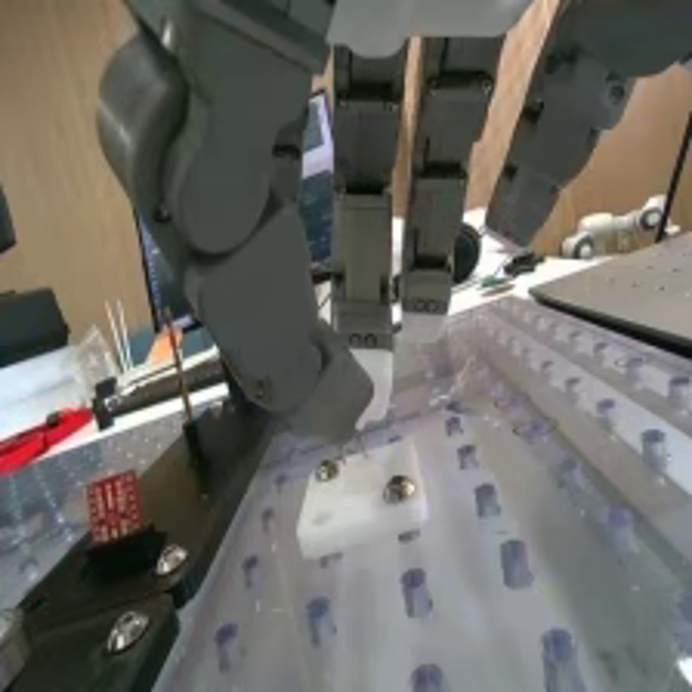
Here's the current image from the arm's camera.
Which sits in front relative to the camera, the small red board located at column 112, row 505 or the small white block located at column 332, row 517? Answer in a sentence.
That would be the small white block.
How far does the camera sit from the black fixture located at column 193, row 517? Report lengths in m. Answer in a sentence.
That's 0.16 m.
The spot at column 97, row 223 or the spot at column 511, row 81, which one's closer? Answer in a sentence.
The closer one is the spot at column 511, row 81.
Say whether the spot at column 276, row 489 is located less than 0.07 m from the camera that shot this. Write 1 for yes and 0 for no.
0
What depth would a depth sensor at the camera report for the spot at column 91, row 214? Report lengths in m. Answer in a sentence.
Its depth is about 2.77 m.
